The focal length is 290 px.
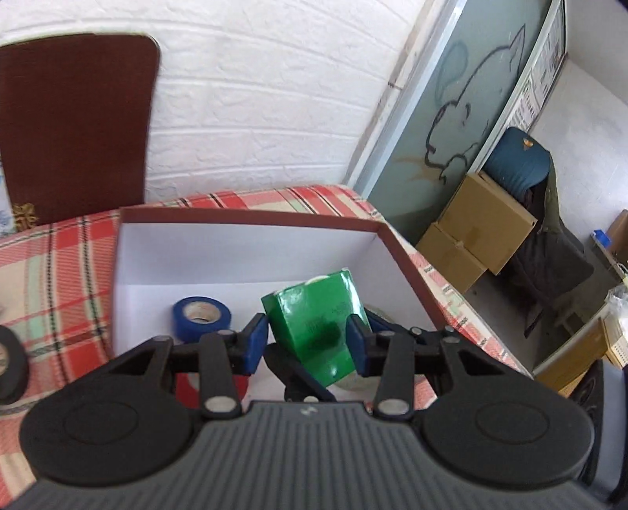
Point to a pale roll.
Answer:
(353, 383)

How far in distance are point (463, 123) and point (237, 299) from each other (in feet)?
3.307

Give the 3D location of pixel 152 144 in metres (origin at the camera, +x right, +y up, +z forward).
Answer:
(-0.211, 0.150, 0.347)

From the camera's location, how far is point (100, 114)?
0.250 m

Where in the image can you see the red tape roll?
[187,392]

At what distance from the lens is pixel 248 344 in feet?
0.323

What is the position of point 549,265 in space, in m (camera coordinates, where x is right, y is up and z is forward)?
(1.261, -0.068, 1.118)

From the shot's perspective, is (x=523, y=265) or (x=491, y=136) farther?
(x=523, y=265)

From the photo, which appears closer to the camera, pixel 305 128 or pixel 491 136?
pixel 305 128

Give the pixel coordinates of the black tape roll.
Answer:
(11, 368)

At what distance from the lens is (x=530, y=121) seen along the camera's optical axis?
1.430m

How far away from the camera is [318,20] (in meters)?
0.353

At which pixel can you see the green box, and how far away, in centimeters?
(314, 325), 14.1 centimeters

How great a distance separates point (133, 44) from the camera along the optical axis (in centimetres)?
22.0

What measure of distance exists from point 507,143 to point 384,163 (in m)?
0.971

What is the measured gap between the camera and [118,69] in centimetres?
22.9

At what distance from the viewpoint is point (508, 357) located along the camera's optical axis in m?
0.386

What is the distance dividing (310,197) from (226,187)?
15.3 cm

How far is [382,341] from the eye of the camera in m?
0.096

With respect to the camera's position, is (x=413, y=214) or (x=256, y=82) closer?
(x=256, y=82)

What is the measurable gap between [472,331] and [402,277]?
0.697 feet
